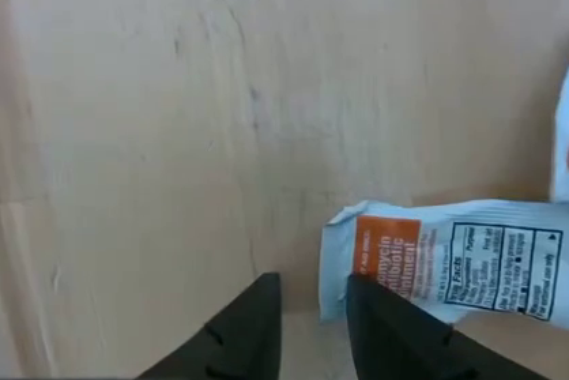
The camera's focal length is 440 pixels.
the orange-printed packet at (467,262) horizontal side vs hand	right
